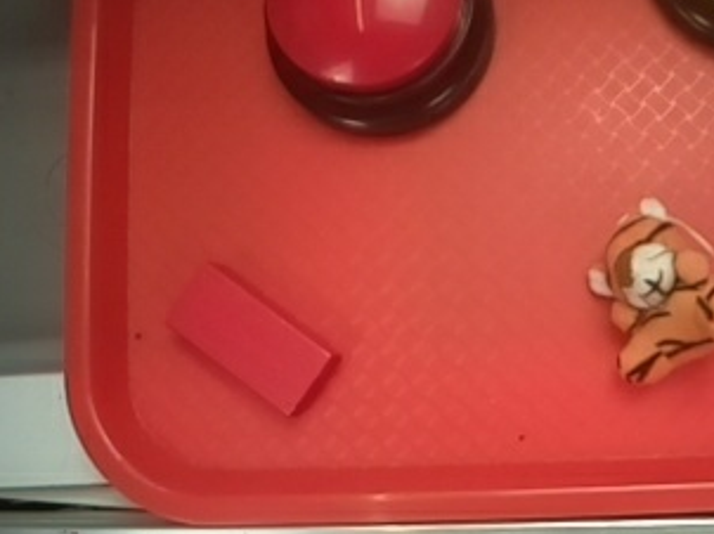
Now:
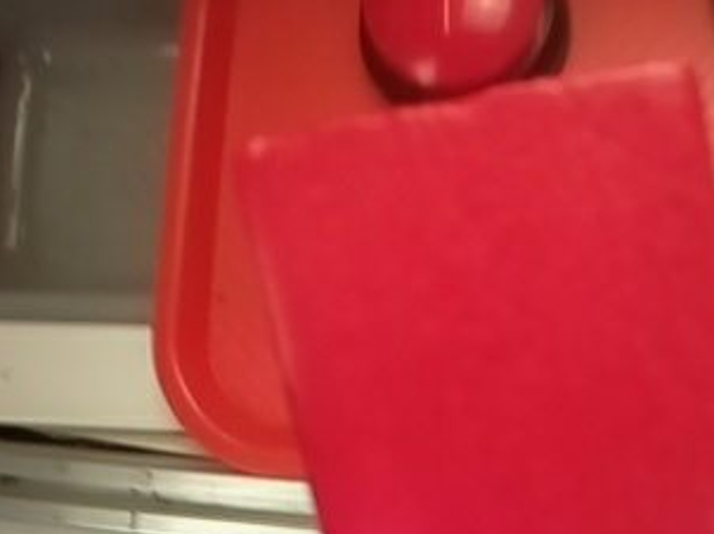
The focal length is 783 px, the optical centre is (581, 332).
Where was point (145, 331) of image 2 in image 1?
[59, 377]
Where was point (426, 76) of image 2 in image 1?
[343, 80]
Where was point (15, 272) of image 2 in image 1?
out of view
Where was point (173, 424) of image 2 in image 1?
[96, 476]
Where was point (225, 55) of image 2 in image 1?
[124, 73]
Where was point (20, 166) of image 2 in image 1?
out of view
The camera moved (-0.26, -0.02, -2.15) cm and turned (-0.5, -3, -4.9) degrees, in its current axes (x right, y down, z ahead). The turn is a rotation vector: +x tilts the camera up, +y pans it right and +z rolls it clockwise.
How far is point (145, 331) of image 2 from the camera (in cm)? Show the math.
In image 1: (59, 377)
Lens distortion: too large to triangulate
Estimated depth ≈ 32.2 cm
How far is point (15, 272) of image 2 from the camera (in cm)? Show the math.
In image 1: out of view, so can't triangulate
Estimated depth ≈ 32.7 cm
